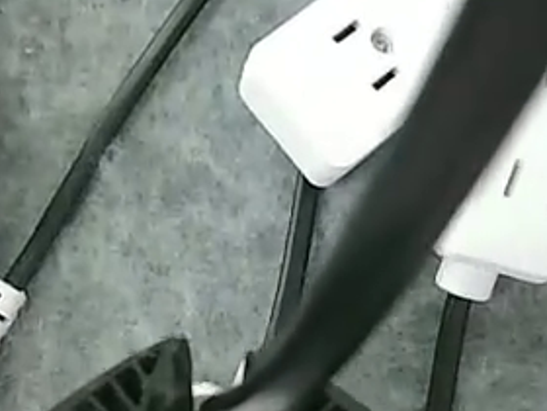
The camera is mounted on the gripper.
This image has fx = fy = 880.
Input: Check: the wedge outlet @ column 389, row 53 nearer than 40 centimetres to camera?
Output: yes
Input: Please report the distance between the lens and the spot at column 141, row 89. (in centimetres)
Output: 20.0 centimetres
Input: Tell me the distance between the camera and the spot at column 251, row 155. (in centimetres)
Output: 19.7 centimetres
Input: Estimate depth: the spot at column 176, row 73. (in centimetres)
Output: 20.3 centimetres
